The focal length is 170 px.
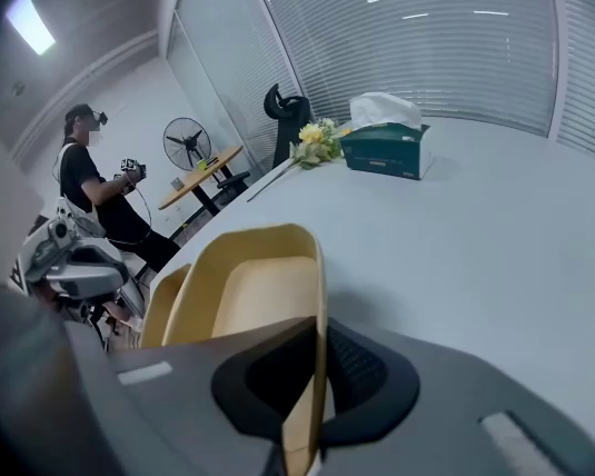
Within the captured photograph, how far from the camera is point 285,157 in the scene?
85.9 centimetres

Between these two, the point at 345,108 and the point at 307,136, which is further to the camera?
the point at 345,108

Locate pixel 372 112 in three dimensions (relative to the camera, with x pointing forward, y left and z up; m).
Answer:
(0.242, -0.127, 0.228)

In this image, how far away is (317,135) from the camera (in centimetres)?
36.6

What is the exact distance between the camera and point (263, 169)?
1.85 metres

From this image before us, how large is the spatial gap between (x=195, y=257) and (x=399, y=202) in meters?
0.43

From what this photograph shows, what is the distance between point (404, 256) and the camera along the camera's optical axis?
0.17 meters

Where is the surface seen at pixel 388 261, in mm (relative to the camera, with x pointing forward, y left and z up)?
(171, -102, -27)

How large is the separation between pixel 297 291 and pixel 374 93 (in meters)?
0.33

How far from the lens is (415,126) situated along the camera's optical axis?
19.4 centimetres

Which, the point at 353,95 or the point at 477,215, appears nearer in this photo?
the point at 477,215

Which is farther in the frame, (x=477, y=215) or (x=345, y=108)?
(x=345, y=108)

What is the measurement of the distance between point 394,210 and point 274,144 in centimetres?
137.6

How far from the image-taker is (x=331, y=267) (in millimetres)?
201

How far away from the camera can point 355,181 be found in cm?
30.2

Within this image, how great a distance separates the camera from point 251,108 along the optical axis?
115.3 centimetres

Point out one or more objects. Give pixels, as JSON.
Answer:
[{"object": "thin wall", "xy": [303, 423]}, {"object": "person", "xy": [88, 182]}]

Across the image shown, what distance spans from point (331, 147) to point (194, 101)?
2728 millimetres
